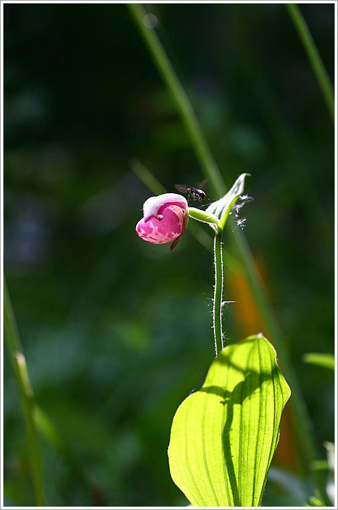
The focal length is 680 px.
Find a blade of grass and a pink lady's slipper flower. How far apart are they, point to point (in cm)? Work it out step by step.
Blade of grass: at (238, 235), depth ≈ 36.2 cm
Pink lady's slipper flower: at (163, 219), depth ≈ 25.6 cm
Difference in the image plane ≈ 3.9 cm
Depth difference = 36.2 − 25.6 = 10.6 cm
Straight-line distance = √(difference in the image plane² + depth difference²) = √(3.9² + 10.6²) = 11.3 cm
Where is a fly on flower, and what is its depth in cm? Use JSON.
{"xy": [193, 190], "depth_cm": 31.1}
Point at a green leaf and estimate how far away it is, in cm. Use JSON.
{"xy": [230, 428], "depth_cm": 25.3}
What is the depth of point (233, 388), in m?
0.248
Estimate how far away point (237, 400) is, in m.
0.250
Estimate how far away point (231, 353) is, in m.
0.240
